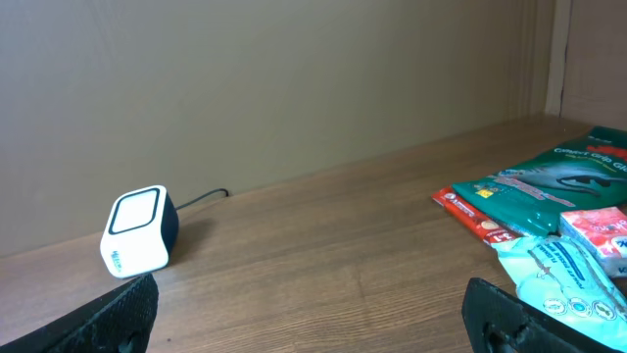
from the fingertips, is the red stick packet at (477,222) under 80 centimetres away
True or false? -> true
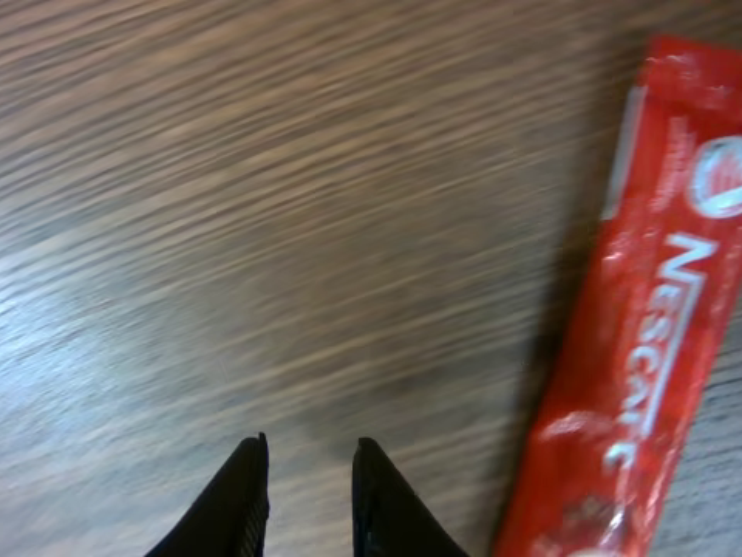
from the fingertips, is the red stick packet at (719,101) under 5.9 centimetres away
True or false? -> false
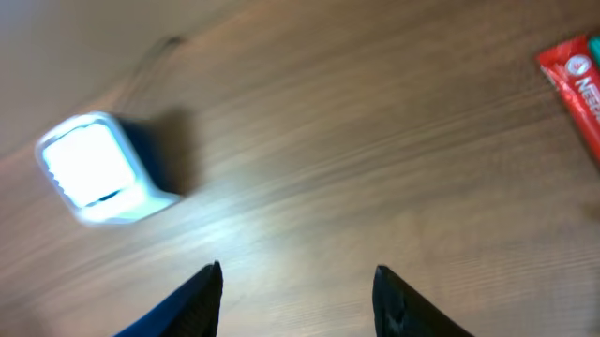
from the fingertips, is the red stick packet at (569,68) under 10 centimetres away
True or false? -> false
